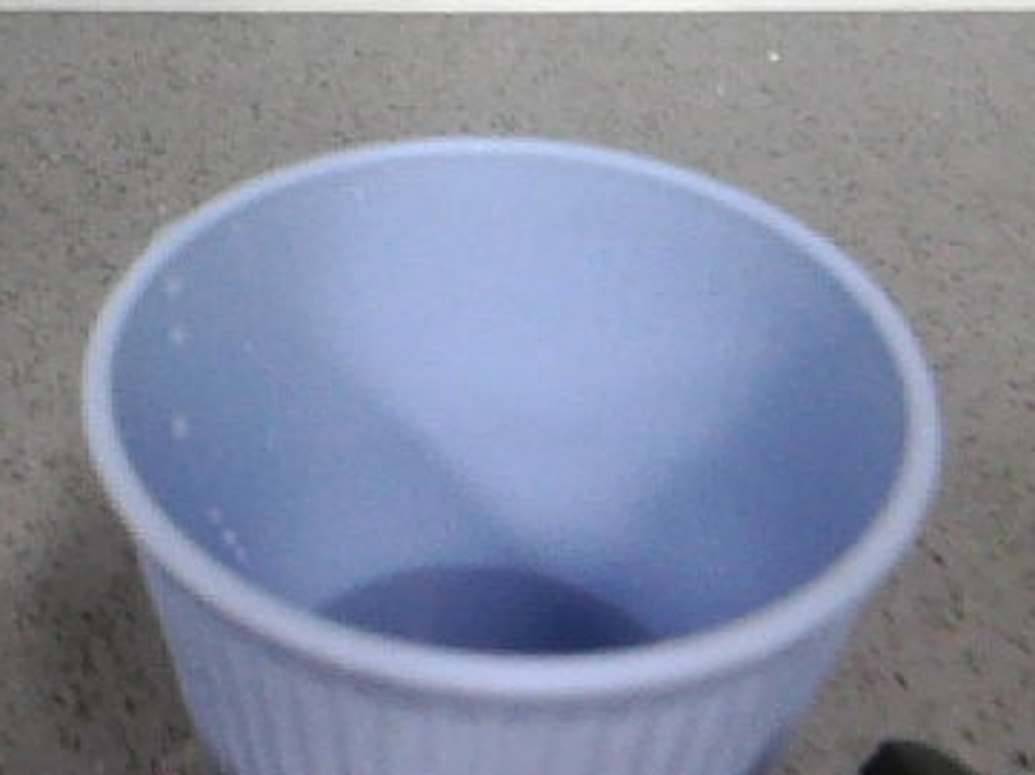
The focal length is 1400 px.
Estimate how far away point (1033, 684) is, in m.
0.244
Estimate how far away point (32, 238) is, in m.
0.338
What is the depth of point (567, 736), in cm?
11.5
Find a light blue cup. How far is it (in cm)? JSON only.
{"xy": [518, 456], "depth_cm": 18.6}
